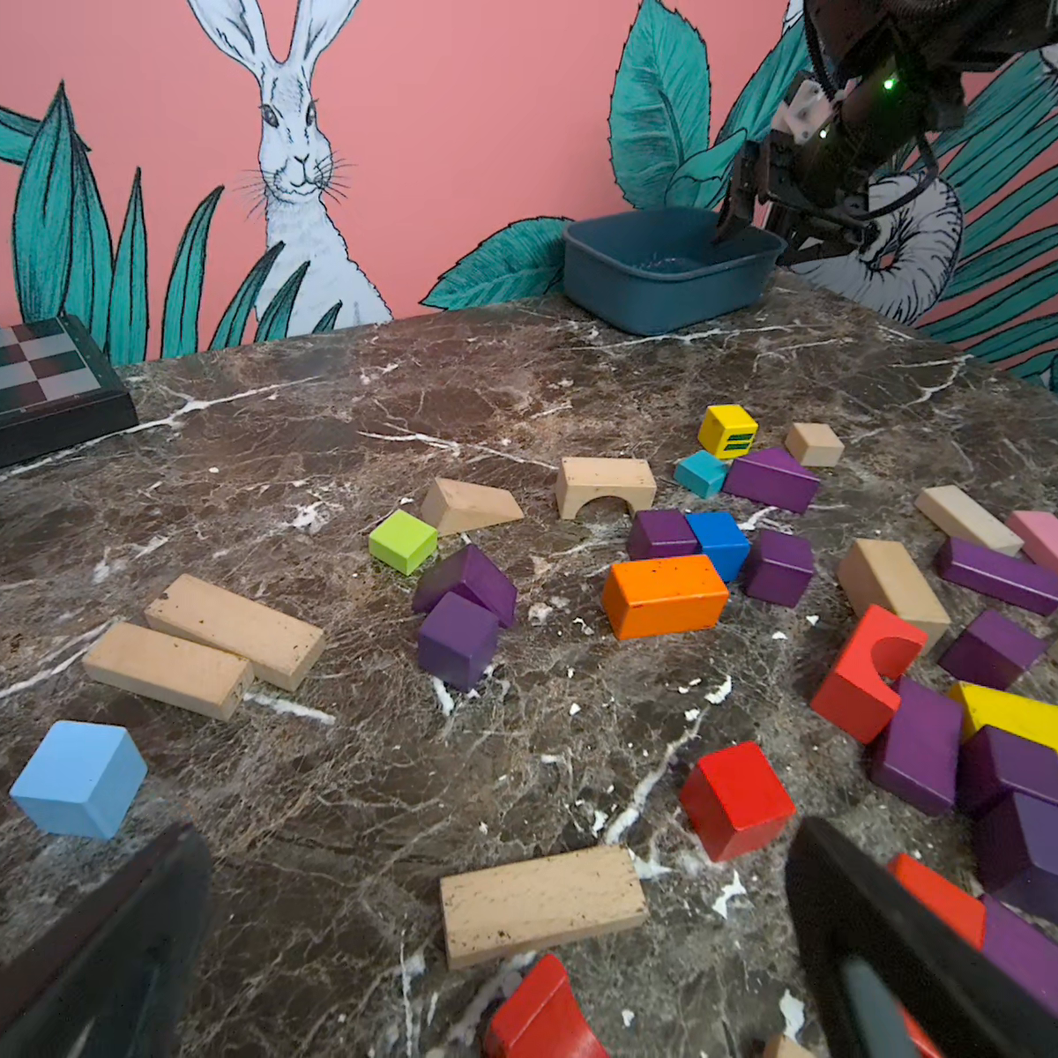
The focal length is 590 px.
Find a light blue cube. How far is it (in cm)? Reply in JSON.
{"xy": [77, 787], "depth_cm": 21.9}
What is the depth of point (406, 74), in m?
0.518
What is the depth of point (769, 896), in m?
0.238
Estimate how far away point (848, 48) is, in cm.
42.5
